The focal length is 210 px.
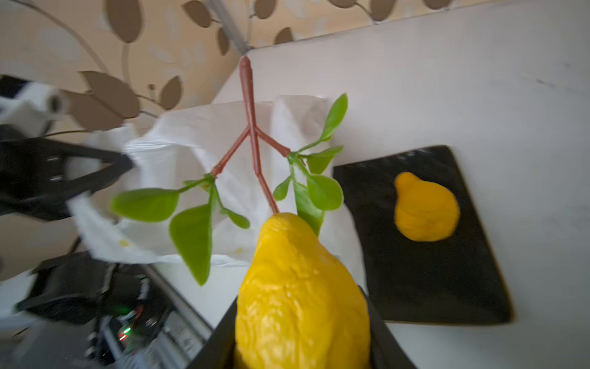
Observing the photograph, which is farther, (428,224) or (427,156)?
(427,156)

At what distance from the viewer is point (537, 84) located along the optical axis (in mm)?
302

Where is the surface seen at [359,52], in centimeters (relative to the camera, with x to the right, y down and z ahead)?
(15.8, -30.7, 52.5)

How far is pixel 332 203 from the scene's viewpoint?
111mm

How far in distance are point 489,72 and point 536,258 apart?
0.29 metres

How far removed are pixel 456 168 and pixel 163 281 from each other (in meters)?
0.55

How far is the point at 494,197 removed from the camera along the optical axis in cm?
25.5

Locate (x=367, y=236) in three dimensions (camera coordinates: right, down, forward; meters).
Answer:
(0.099, 0.070, 0.289)

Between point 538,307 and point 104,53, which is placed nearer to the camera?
point 538,307

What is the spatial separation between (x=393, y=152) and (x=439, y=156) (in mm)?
65

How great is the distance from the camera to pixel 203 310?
13.78 inches

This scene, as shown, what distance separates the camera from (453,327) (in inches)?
8.50

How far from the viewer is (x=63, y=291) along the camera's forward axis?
0.31m

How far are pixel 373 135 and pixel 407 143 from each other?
2.36 inches

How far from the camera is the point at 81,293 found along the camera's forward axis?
0.33 m

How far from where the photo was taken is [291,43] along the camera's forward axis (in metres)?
0.69

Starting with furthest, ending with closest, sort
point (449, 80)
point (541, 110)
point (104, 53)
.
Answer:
point (104, 53) > point (449, 80) > point (541, 110)

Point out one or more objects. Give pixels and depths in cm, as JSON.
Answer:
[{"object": "orange-yellow fruit", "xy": [426, 208], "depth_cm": 23.5}, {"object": "yellow lemon", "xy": [303, 303], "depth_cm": 6.1}, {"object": "black tray", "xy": [430, 281], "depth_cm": 23.8}]
